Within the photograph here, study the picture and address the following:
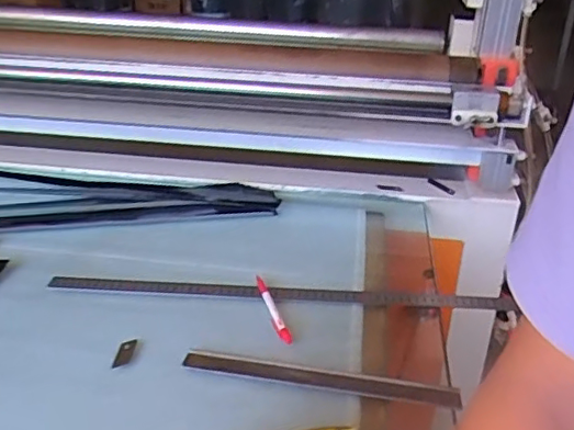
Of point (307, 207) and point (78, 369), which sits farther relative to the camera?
point (307, 207)

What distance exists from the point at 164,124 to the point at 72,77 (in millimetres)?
178

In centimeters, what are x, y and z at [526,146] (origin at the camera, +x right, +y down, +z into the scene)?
(41.0, -11.8, 106.4)

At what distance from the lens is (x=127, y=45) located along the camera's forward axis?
114.6cm

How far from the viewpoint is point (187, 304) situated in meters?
0.785

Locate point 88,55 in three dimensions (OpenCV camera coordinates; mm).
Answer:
(-350, -282, 1120)

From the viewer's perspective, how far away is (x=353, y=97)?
105.8cm

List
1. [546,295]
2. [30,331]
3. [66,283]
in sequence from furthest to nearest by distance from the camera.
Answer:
[66,283], [30,331], [546,295]

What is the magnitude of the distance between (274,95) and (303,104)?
0.050 metres

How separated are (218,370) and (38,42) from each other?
30.91 inches

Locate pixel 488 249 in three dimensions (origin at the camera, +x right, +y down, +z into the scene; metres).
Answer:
(0.350, 0.060, 1.078)

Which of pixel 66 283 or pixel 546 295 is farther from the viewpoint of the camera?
pixel 66 283

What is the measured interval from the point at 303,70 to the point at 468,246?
16.36 inches

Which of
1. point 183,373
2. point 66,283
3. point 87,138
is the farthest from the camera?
point 87,138

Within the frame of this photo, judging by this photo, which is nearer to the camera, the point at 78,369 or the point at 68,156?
the point at 78,369

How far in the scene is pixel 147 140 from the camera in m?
1.155

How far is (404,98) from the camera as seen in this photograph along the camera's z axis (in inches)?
41.36

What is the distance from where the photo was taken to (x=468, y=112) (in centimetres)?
100.8

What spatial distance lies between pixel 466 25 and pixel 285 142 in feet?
2.300

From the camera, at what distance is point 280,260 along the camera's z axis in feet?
3.566

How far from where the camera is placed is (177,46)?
1147 mm

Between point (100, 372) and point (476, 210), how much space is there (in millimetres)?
693

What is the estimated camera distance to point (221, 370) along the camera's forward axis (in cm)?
67.4
